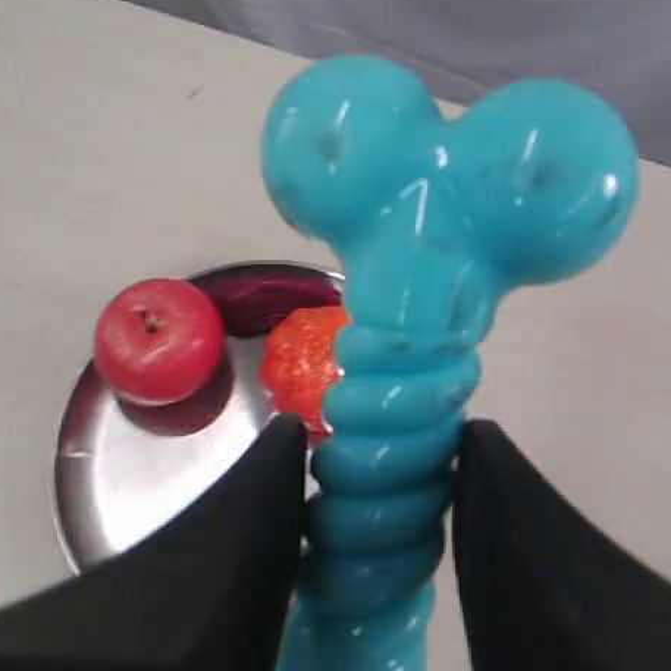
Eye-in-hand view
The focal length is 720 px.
To get the apple more centred, should the arm rotate the camera a bit left? -> yes
To stop the apple from being pushed sideways into the turquoise bone, which side of the apple should a stopper go on, left or right, as the camera sees it? -> right
If this photo were printed on clear film and viewed from the front, would the fruit at 301,364 be on the right or left of the turquoise bone? -> left
